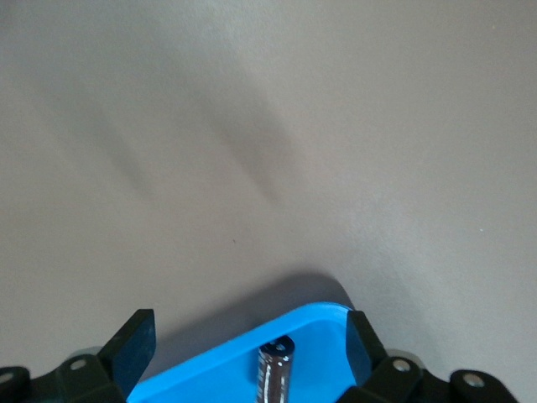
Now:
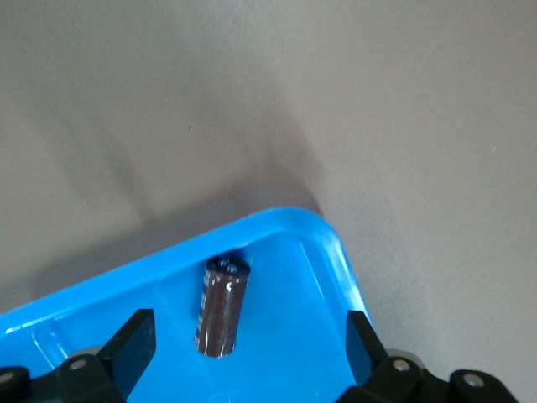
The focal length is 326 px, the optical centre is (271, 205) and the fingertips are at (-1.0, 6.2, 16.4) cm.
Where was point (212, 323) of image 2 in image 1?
[269, 392]
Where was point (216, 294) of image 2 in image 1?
[271, 370]
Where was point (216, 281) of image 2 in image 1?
[269, 361]
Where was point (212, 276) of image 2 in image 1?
[266, 357]
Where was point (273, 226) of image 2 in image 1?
[310, 317]
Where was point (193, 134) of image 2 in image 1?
[238, 245]
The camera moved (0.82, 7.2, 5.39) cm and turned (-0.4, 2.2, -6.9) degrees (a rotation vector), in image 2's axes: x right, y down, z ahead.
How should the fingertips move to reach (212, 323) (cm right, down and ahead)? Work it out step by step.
Match in image 1: (269, 392)
Lens distortion: small
Without the rotation = (269, 392) rotated by (0.4, -2.2, 6.9) degrees = (234, 387)
Shift in y = 387 - 323 = 64 px
Pixels from centre = 387 - 205 = 182 px
Depth = (focal length × move down - pixels from centre × move ahead) / shift = (326 × 7.2 - 182 × 5.39) / 64 = (2347.2 - 980.98) / 64 = 1366.22 / 64 = 21.3 cm
Right of the camera = (x - centre x) × depth / focal length = (212 - 271) × 21.3 / 326 = -3.9 cm
Down from the camera = (y - centre y) × depth / focal length = (323 - 205) × 21.3 / 326 = 7.7 cm
From the fingertips = (right, down, depth) - fingertips = (-3.9, 7.7, 21.3) - (-1.0, 6.2, 16.4) = (-2.9, 1.5, 4.9) cm
Between the fingers? no
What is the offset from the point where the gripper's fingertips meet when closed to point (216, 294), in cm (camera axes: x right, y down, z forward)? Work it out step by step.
Match in image 1: (271, 370)
Lens distortion: small
Without the rotation = (271, 370) rotated by (0.4, -2.2, 6.9) degrees = (239, 366)
Shift in y = 366 - 294 = 72 px
Pixels from centre = 366 - 205 = 161 px
Depth = (focal length × move down - pixels from centre × move ahead) / shift = (326 × 7.2 - 161 × 5.39) / 72 = (2347.2 - 867.79) / 72 = 1479.41 / 72 = 20.5 cm
Right of the camera = (x - centre x) × depth / focal length = (216 - 271) × 20.5 / 326 = -3.5 cm
Down from the camera = (y - centre y) × depth / focal length = (294 - 205) × 20.5 / 326 = 5.6 cm
From the fingertips = (right, down, depth) - fingertips = (-3.5, 5.6, 20.5) - (-1.0, 6.2, 16.4) = (-2.5, -0.6, 4.1) cm
Between the fingers? no
